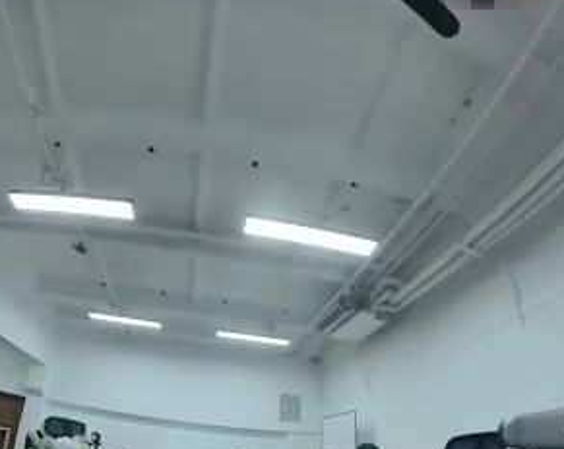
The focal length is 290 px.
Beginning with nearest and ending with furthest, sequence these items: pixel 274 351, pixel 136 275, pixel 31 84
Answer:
pixel 31 84 → pixel 136 275 → pixel 274 351

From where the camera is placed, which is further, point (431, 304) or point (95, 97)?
point (431, 304)

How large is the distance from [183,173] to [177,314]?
2519 millimetres

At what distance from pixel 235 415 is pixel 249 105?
495.1cm

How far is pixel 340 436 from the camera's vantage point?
374.7 cm

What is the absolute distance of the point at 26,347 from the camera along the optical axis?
11.465ft

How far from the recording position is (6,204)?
294.9 cm

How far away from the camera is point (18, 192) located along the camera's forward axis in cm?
200.2

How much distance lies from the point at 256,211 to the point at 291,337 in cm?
246.4

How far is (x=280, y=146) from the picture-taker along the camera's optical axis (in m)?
2.91

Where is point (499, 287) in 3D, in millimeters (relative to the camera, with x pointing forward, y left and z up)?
(2702, -2235, -496)

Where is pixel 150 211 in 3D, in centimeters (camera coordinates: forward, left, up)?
(339.3, 156.9, 21.1)

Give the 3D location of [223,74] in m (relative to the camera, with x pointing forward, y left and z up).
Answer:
(2.476, 0.448, 1.288)

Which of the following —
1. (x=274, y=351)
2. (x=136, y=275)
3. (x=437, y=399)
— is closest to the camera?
(x=437, y=399)

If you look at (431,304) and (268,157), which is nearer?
(268,157)

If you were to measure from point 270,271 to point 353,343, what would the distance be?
212.8cm

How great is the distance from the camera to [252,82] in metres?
2.55

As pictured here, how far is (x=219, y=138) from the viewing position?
2.77 meters

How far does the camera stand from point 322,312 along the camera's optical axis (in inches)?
156.10

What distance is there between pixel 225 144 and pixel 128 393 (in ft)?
15.16

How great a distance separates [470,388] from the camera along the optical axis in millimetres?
2503

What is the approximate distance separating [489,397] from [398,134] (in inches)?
105.01

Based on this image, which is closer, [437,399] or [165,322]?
[437,399]
